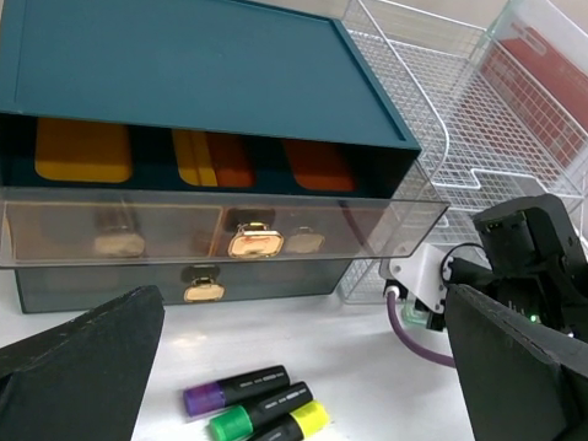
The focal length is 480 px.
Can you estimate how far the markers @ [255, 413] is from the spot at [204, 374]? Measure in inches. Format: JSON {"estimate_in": 2.6}
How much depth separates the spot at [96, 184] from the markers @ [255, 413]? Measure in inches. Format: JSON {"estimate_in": 2.3}
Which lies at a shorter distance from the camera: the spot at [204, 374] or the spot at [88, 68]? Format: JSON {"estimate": "spot at [88, 68]"}
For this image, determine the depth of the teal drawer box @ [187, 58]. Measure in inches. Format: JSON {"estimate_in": 16.1}
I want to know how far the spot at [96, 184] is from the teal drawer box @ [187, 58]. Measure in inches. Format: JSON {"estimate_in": 5.0}
